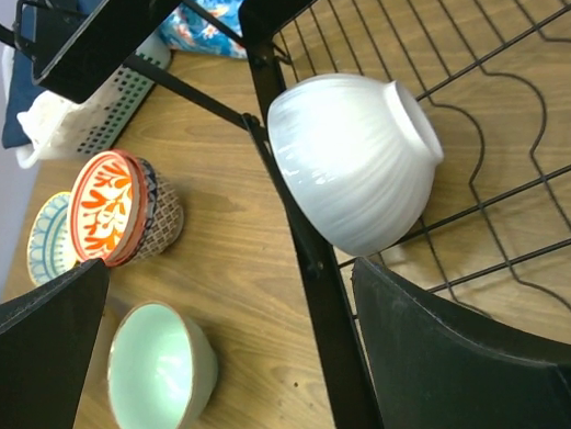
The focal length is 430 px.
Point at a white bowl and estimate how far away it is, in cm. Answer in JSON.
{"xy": [357, 149], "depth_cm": 22.0}
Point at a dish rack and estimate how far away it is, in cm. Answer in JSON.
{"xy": [481, 51], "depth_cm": 30.2}
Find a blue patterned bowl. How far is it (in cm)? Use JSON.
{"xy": [50, 252], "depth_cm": 56.5}
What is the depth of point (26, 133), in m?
0.552
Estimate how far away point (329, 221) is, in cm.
23.0
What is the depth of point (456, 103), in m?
0.305
